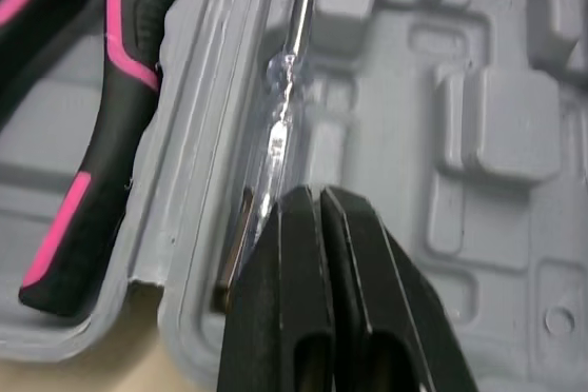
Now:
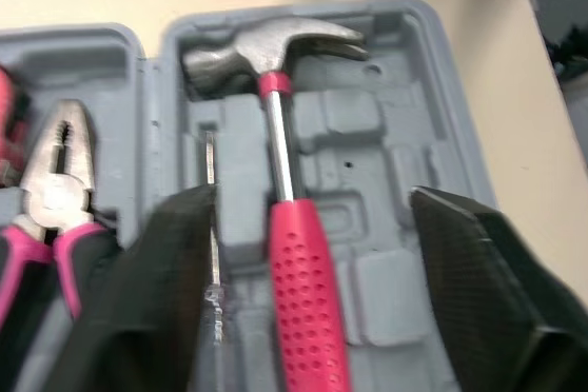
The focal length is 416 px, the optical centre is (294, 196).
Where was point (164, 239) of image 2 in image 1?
on the gripper
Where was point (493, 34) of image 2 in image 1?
out of view
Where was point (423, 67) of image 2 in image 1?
out of view
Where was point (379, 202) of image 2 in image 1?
[509, 37]
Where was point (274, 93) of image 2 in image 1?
out of view
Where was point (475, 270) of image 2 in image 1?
on the gripper
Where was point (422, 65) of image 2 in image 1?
out of view
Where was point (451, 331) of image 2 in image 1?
on the gripper
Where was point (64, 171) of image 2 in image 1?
out of view
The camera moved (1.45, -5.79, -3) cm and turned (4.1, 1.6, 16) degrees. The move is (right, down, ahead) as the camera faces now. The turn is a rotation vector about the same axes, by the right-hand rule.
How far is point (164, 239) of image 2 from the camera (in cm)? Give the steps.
Match in image 1: it moves with the camera, so can't triangulate
Estimated depth ≈ 7.1 cm
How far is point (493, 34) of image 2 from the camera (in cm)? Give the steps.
Match in image 1: out of view, so can't triangulate
Estimated depth ≈ 19.8 cm
